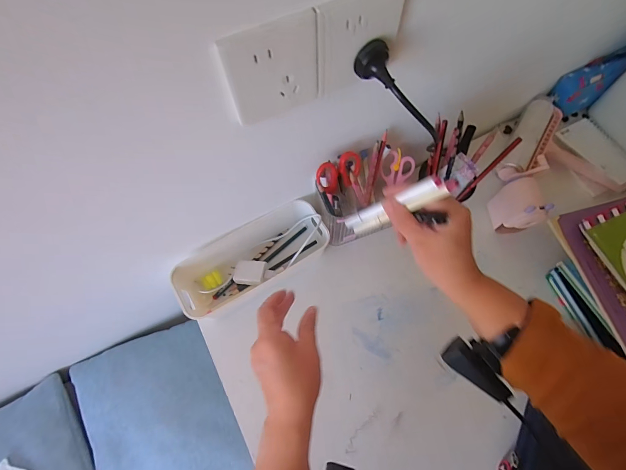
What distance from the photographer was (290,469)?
27.3 centimetres

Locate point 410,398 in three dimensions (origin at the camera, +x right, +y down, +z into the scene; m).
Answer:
(0.147, 0.247, 0.473)

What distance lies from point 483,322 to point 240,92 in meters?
0.309

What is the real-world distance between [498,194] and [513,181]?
31mm

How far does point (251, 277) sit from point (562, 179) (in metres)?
0.595

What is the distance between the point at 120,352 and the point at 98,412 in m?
0.113

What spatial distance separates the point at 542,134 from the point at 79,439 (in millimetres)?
1066

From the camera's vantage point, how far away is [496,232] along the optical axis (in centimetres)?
56.3

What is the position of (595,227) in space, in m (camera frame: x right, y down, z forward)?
(0.406, -0.009, 0.458)

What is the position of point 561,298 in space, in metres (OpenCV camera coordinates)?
(0.403, 0.104, 0.513)

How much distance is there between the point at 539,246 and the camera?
1.754 feet

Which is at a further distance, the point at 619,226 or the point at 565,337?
the point at 619,226

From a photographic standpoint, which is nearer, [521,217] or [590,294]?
[590,294]

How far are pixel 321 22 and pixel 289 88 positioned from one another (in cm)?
6.3

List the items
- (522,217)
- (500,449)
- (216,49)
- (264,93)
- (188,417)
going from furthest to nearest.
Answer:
(188,417), (522,217), (500,449), (264,93), (216,49)

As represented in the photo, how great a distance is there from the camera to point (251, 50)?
27.1cm

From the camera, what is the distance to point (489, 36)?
3.868 feet

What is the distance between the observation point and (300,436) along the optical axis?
0.936 feet

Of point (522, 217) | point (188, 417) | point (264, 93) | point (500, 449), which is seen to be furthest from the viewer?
point (188, 417)

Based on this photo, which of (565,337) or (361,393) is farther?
(361,393)

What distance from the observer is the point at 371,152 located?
19.18 inches

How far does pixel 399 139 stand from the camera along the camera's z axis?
0.532 meters

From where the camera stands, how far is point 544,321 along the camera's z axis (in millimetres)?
277
